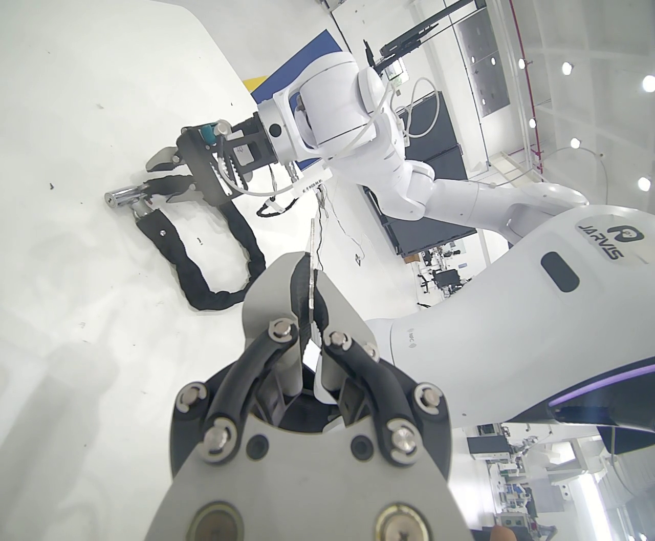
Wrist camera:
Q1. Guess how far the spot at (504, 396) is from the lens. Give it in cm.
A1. 32.3

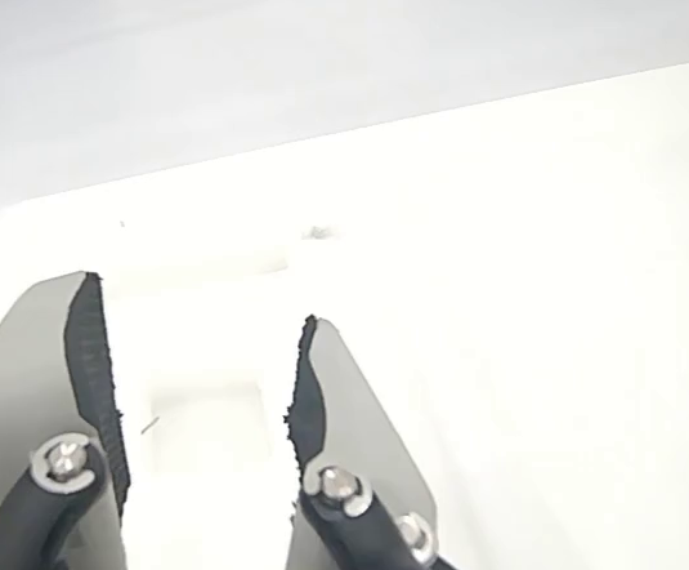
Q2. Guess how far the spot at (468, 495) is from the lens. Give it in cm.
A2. 25.4

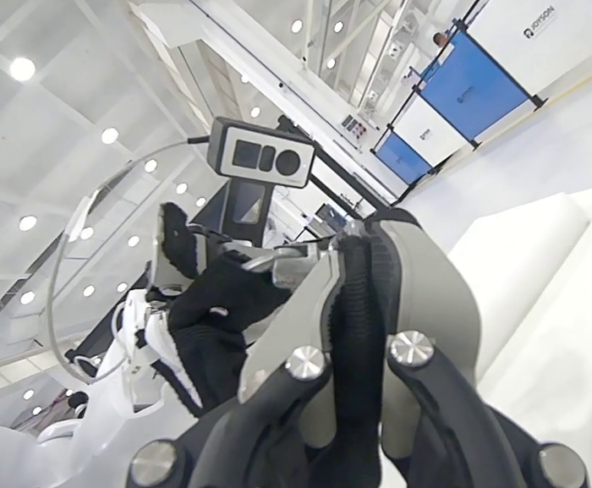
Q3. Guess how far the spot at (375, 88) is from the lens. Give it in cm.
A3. 589.5

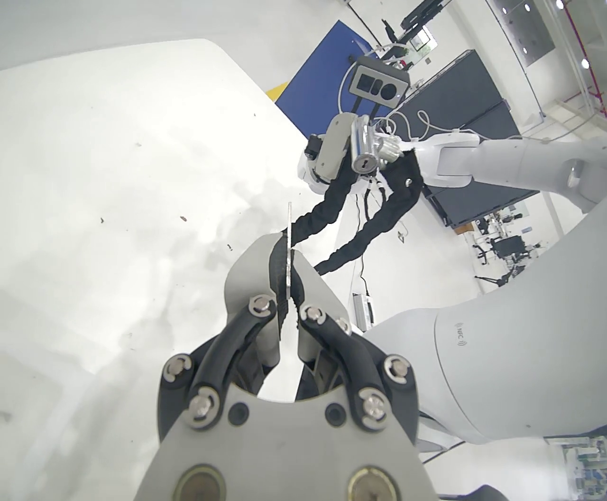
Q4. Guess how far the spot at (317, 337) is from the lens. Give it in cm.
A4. 8.3

